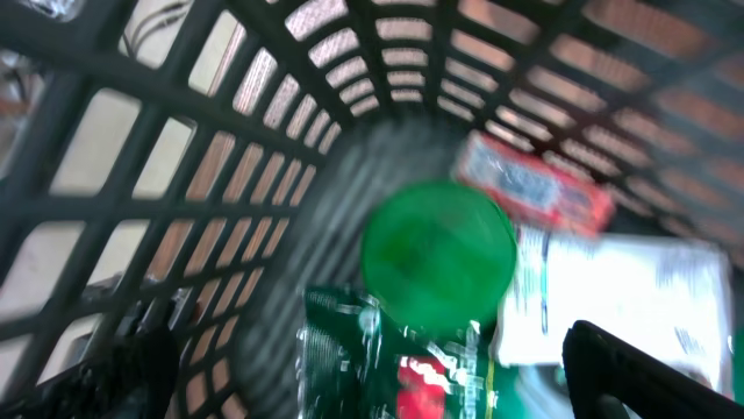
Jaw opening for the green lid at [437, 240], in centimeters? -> 6.2
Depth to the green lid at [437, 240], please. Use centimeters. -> 15.7
